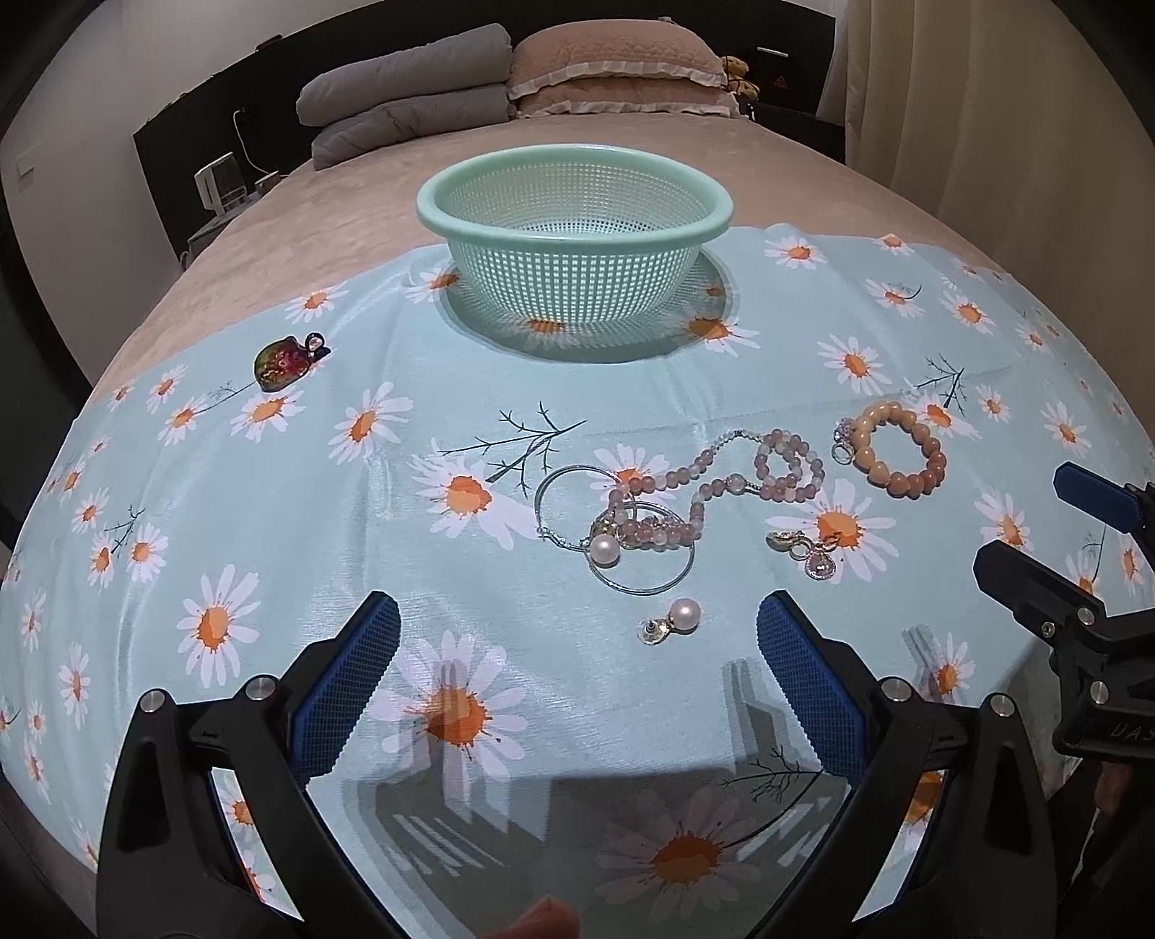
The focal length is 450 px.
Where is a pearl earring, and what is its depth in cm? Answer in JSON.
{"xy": [683, 617], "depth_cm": 15.4}
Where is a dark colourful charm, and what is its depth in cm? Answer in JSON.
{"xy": [282, 360], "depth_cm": 25.7}
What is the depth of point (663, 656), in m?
0.150
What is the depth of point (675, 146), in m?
0.615
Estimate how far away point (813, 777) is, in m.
0.114
